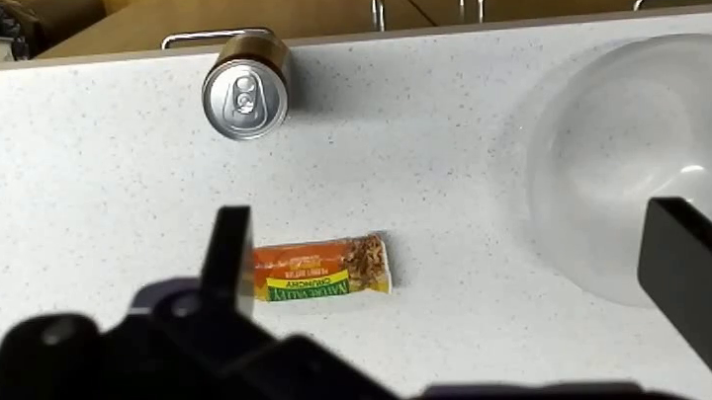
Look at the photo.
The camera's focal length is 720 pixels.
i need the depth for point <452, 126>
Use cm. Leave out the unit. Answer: 57.2
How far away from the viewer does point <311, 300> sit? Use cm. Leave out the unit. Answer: 62.6
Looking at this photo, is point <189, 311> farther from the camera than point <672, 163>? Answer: no
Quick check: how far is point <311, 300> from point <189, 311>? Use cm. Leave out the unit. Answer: 51.9
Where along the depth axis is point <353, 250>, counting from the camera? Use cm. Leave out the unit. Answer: 58.8
